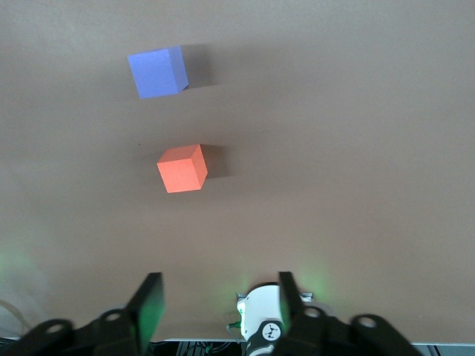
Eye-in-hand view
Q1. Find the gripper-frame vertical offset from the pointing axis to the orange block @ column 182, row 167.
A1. Go 0.043 metres up.

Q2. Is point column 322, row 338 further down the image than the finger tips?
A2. Yep.

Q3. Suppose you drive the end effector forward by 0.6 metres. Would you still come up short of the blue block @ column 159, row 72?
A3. Nope.

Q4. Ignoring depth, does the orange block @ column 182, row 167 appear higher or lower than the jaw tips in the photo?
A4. In the photo, the orange block @ column 182, row 167 appears higher than the jaw tips.

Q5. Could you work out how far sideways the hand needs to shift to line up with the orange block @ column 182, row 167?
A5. 0.081 metres left, roughly.

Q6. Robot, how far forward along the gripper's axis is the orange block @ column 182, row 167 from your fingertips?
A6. About 0.320 metres along the axis.

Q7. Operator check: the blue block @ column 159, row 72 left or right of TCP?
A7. For the blue block @ column 159, row 72, it's left.

